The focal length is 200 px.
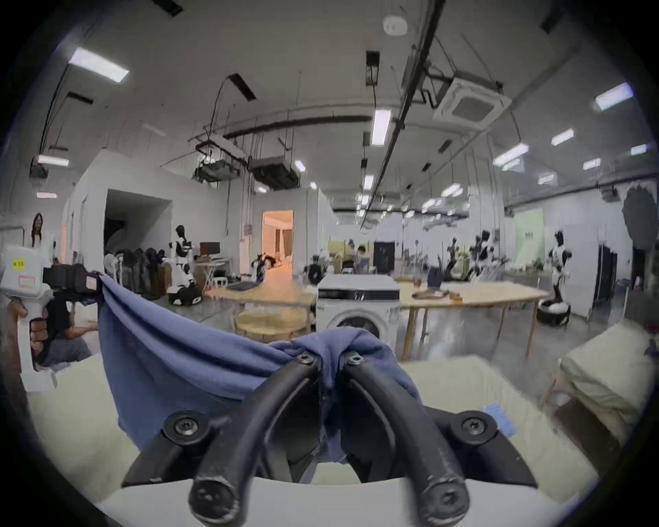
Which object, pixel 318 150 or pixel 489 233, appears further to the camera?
pixel 318 150

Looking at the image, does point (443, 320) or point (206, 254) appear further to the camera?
point (206, 254)

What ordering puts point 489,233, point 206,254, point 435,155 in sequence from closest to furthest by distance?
point 489,233 < point 206,254 < point 435,155

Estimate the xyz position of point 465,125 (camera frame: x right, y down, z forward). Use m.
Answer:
(2.323, -2.372, 2.229)

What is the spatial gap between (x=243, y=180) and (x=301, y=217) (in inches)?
92.45

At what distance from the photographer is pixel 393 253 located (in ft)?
26.193

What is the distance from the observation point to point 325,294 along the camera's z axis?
4.407 ft

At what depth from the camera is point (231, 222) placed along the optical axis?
5751 millimetres

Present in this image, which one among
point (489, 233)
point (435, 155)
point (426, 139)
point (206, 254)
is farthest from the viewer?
point (435, 155)

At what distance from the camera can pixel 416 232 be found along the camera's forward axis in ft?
25.945

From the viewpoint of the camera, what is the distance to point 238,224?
5.759m

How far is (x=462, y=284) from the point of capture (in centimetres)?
186.5

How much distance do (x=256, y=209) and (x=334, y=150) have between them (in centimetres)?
398.9

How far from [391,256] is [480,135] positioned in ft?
18.913

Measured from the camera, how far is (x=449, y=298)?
4.443 feet

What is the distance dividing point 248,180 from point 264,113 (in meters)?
2.324

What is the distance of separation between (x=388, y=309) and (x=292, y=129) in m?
6.948

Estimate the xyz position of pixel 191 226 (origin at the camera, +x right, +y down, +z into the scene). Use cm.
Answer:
(-384.5, -103.9, 447.9)

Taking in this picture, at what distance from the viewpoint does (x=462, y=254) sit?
567.9 cm

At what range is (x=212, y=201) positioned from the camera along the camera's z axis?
17.198 ft

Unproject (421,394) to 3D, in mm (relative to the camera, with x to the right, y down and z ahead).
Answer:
(362, 512, 599)

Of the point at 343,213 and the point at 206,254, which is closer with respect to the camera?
the point at 206,254

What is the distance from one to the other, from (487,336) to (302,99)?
22.015 feet
